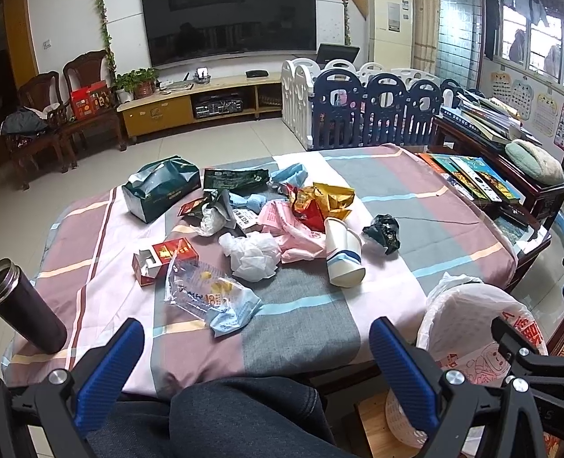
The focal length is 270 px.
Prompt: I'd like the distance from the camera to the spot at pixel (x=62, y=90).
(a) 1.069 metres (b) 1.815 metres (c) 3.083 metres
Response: b

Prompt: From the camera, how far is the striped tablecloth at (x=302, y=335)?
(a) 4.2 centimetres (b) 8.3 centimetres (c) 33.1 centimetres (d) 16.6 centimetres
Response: c

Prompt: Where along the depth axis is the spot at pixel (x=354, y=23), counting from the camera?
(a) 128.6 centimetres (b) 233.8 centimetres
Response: b

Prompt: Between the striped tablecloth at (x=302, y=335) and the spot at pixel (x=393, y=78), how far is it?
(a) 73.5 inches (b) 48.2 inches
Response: a

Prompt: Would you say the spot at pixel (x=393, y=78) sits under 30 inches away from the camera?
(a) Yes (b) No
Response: b

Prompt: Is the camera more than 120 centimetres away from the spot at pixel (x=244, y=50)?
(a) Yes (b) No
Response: a

